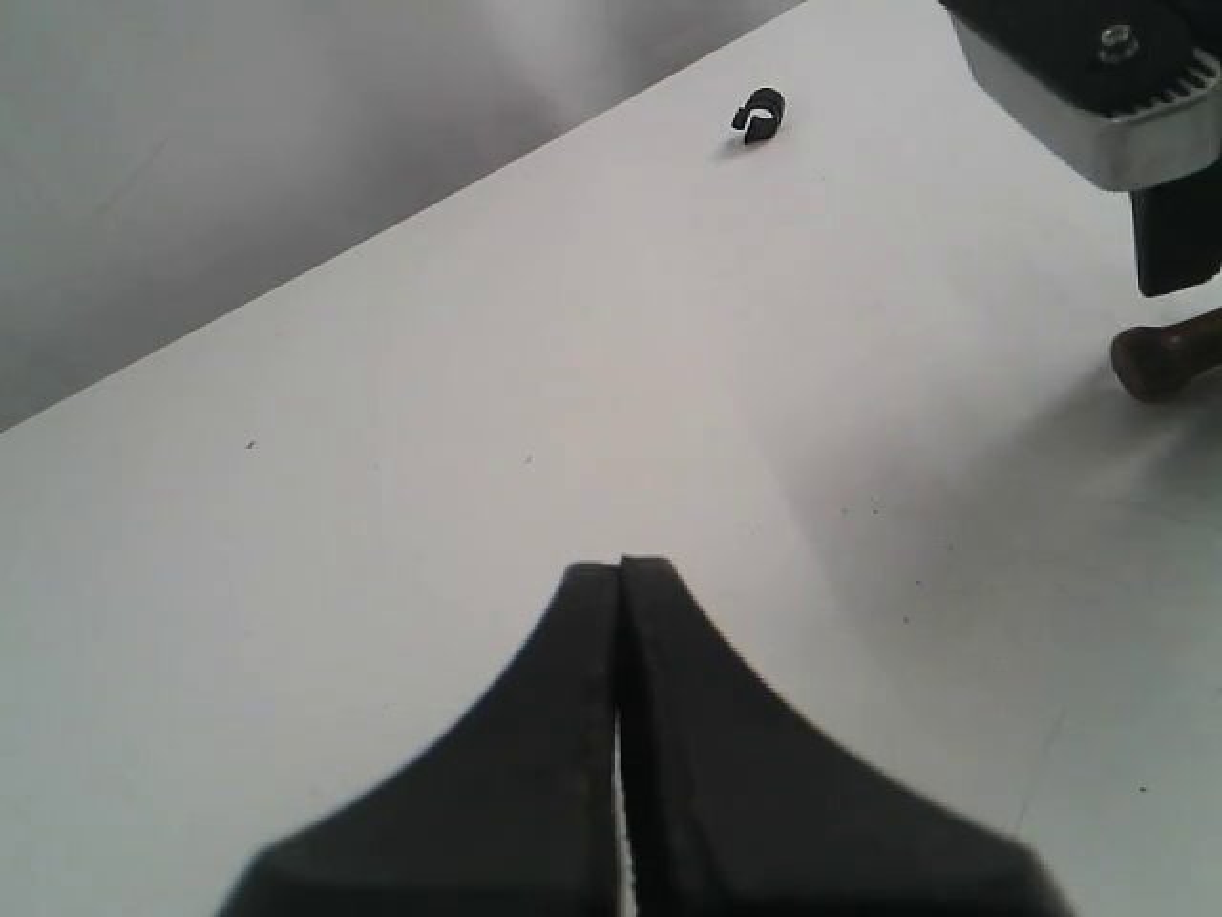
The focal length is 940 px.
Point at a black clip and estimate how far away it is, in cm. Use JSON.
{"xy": [760, 115], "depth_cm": 51.4}
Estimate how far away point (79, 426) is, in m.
0.599
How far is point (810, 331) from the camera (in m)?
0.389
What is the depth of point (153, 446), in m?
0.547
